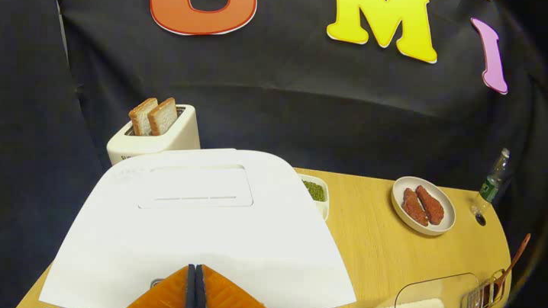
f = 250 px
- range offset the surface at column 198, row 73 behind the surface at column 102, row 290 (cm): 45.1
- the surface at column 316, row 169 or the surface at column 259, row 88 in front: surface at column 259, row 88
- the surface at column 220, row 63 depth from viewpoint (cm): 56.0
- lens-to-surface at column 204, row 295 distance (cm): 10.1
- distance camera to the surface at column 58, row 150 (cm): 46.6
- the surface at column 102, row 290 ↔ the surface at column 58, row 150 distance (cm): 59.5
